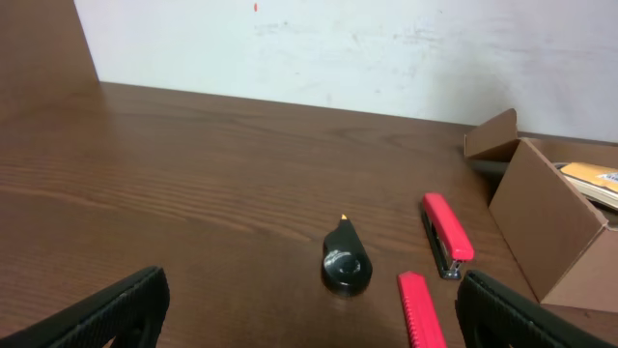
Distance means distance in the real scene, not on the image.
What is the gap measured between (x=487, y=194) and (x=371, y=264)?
8.89 inches

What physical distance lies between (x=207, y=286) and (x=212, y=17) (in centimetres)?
48.0

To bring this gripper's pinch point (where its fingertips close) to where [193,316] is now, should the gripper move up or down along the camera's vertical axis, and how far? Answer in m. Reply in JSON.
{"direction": "down", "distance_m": 0.082}

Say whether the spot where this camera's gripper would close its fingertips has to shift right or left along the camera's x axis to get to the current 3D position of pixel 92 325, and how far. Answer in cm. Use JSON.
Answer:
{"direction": "left", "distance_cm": 4.5}

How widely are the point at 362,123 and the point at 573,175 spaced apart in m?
0.333

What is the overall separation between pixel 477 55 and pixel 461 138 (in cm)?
14.0

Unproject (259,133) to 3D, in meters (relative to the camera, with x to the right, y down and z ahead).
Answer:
(-0.085, -0.067, 0.515)

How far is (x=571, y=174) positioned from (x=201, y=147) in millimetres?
447

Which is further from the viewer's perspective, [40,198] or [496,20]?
[496,20]

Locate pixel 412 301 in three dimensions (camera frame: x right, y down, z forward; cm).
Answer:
(8.5, 10.6, 26.1)

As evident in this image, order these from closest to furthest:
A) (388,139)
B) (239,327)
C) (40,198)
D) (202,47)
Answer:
(239,327) < (40,198) < (388,139) < (202,47)

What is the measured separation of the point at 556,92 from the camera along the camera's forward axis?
0.534 m

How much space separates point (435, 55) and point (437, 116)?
0.375 feet

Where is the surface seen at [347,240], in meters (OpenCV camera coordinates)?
(0.035, 0.063, 0.300)

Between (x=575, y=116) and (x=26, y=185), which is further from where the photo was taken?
(x=575, y=116)

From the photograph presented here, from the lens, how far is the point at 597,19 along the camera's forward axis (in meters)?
0.468

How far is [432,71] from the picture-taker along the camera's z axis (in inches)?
21.62

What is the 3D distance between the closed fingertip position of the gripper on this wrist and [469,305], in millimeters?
47

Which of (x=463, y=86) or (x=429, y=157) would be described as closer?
(x=429, y=157)

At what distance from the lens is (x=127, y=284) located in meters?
0.080

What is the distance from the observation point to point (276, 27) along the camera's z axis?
55.0 centimetres

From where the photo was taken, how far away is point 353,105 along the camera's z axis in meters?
0.609

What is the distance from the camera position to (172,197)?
372 millimetres

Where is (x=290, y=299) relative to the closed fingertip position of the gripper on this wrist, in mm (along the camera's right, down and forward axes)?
(-17, 74, 176)

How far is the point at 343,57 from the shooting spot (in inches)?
22.08

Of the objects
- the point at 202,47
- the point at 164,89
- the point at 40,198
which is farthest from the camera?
the point at 164,89

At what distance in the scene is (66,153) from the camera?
17.19 inches
